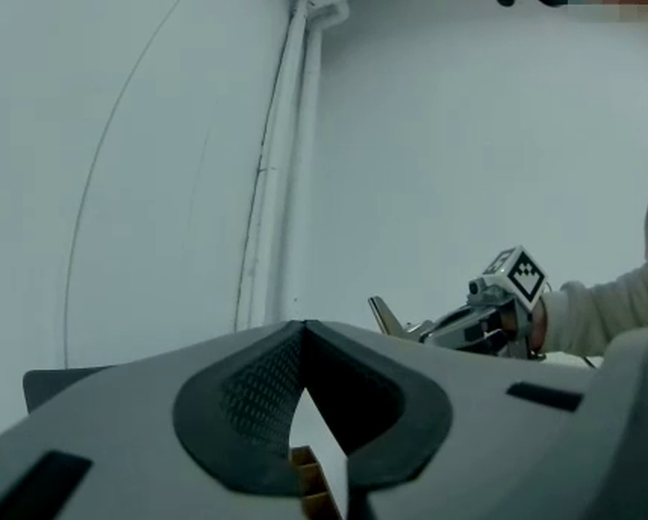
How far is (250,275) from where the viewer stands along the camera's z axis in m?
0.750

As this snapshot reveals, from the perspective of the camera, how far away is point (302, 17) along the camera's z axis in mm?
835

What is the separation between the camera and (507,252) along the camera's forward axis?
11.60 inches

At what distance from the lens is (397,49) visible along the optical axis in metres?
1.012

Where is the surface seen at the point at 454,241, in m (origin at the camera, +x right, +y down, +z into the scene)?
(0.539, -0.060, 0.887)

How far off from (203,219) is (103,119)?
1.212 ft

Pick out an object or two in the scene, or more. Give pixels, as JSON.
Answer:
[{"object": "container", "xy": [318, 499]}]

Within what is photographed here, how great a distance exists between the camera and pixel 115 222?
1.237ft

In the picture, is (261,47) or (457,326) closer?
(457,326)

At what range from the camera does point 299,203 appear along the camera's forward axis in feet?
3.048

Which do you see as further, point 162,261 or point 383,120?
point 383,120

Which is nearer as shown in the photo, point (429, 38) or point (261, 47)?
point (261, 47)

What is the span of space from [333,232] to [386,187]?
0.321 meters

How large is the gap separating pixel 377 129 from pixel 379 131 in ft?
0.040

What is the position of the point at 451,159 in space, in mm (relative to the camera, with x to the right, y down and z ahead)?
(588, -427, 903)

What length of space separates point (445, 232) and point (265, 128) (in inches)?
33.97

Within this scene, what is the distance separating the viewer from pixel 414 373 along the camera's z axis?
6.2 cm

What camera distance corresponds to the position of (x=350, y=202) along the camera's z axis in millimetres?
1043
